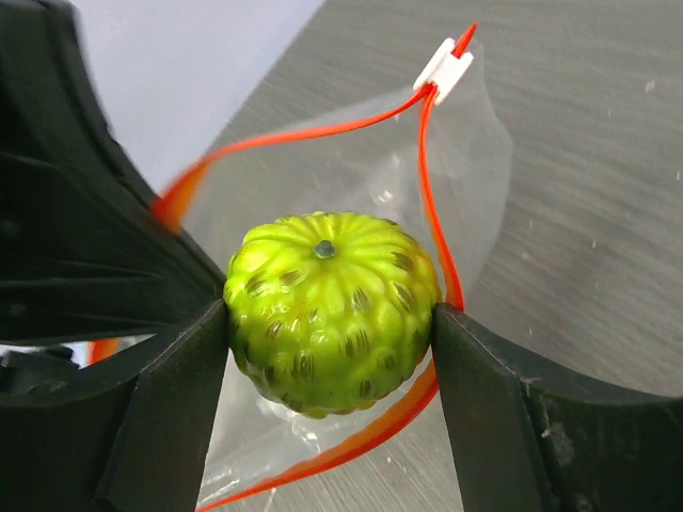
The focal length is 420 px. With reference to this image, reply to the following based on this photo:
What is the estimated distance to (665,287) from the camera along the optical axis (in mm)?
241

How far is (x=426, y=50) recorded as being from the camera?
0.44 meters

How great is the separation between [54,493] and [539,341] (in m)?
0.27

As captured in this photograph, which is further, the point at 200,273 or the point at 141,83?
the point at 141,83

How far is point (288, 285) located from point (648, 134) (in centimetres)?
28.6

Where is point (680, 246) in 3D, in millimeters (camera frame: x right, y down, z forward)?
(203, -8, 244)

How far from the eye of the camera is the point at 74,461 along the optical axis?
2.43 inches

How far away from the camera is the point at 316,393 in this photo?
12.5cm

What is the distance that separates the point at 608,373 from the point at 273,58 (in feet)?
1.94

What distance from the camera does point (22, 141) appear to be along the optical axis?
0.11 m

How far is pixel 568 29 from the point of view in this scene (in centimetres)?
34.8

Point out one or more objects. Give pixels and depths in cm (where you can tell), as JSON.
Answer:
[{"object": "white slider", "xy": [443, 66]}, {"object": "lime-green ball", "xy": [331, 303], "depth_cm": 12.4}]

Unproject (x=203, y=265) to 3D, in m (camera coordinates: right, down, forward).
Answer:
(-0.049, 0.002, 0.156)

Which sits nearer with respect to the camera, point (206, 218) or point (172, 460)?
point (172, 460)

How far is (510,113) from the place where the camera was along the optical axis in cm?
34.8

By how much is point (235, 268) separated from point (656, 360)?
0.24 meters

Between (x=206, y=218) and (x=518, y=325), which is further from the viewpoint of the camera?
(x=206, y=218)

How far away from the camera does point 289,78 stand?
22.56 inches
